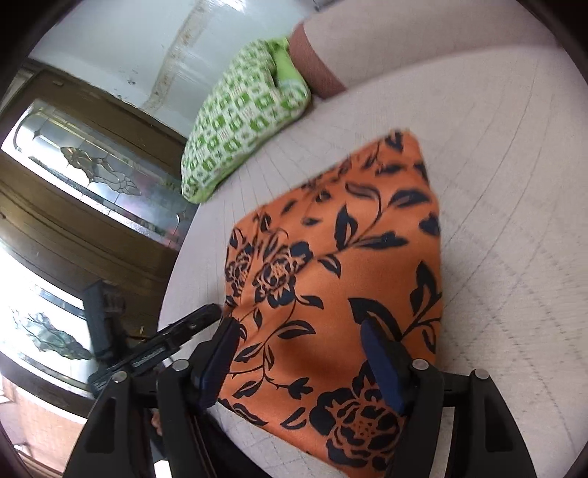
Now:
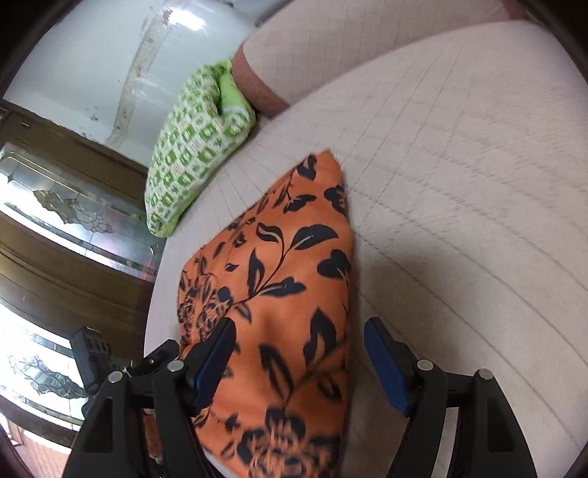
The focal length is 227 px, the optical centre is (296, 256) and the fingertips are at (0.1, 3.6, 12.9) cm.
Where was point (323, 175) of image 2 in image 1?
[410, 151]
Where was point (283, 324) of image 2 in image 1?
[383, 276]
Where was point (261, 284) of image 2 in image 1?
[355, 238]
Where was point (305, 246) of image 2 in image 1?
[406, 205]
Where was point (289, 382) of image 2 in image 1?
[394, 331]
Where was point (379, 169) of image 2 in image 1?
[452, 155]
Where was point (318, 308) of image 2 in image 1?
[422, 261]
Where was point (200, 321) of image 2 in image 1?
[259, 278]
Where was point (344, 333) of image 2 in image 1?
[440, 289]
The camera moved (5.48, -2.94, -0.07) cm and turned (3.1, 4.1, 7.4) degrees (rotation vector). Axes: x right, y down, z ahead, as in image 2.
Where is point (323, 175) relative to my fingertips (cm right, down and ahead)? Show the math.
In image 1: (410, 151)
Lens distortion: too large to triangulate
Estimated depth: about 17.8 cm
Right of the camera: about 2.2 cm
Down from the camera: about -6.6 cm
Offset = (right, down, depth) - fingertips = (2.2, -6.6, 17.8) - (0.1, 3.6, 12.9) = (2.1, -10.2, 4.9) cm
If I closed now, would that point be between the fingertips? no
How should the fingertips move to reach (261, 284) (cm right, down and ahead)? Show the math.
In image 1: (355, 238)
Lens distortion: small
With the camera's turn undone = (355, 238) rotated by (-3.1, -4.1, -7.4) degrees = (336, 244)
Disparity in x = 336 - 261 = 75 px
Pixels from centre = 336 - 296 = 40 px
Depth = (focal length * move right - pixels from centre * move ahead) / disparity = (227 * 5.48 - 40 * (-0.07)) / 75 = (1243.96 - (-2.8)) / 75 = 1246.76 / 75 = 16.6 cm
Right of the camera = (x - centre x) * depth / focal length = (261 - 296) * 16.6 / 227 = -2.6 cm
Down from the camera = (y - centre y) * depth / focal length = (284 - 256) * 16.6 / 227 = 2.0 cm
Offset = (right, down, depth) - fingertips = (-2.6, 2.0, 16.6) - (0.1, 3.6, 12.9) = (-2.7, -1.6, 3.7) cm
If I closed now, would that point be between the fingertips? no
